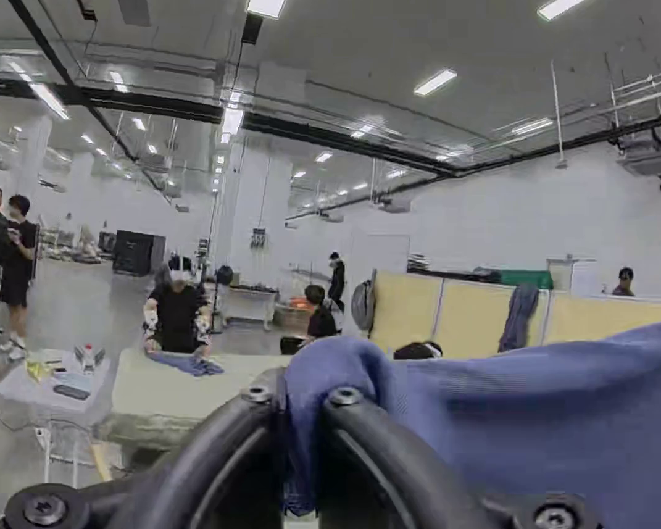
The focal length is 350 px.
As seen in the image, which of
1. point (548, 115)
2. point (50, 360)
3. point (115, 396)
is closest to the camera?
point (50, 360)

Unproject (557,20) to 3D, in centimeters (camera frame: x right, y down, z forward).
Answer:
(360.0, -356.7, 375.1)

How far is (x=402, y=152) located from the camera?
6.788m

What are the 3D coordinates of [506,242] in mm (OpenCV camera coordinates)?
(4737, -486, 8736)

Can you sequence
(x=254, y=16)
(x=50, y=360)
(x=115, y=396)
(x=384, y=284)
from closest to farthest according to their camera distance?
(x=50, y=360) < (x=115, y=396) < (x=384, y=284) < (x=254, y=16)

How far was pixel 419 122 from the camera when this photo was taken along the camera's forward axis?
26.549ft

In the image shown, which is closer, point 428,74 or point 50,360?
point 50,360

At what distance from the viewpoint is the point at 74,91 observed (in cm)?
436.3

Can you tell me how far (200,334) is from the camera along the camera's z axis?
115.93 inches

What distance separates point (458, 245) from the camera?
32.363 feet

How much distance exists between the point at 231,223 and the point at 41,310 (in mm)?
3652

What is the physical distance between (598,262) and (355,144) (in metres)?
6.346

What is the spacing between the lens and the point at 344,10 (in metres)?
4.518

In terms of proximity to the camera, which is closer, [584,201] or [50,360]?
[50,360]

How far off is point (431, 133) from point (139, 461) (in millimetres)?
8781

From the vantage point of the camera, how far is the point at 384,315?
3234 millimetres

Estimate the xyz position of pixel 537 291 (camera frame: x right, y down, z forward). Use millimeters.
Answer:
(1181, 182, 1798)

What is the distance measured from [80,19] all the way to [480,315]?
775.4cm

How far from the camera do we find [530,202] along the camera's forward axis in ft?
26.870

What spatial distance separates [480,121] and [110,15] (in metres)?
8.557

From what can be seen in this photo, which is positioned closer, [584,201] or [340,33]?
[340,33]

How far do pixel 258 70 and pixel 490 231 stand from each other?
719.3 centimetres

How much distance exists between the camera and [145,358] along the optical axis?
7.889ft
